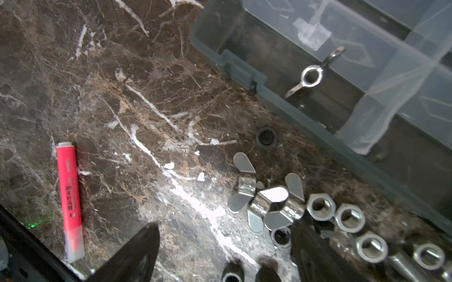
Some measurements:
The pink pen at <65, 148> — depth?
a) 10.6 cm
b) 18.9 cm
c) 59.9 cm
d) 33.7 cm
b) 18.9 cm
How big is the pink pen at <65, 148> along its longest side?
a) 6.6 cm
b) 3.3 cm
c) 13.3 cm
c) 13.3 cm
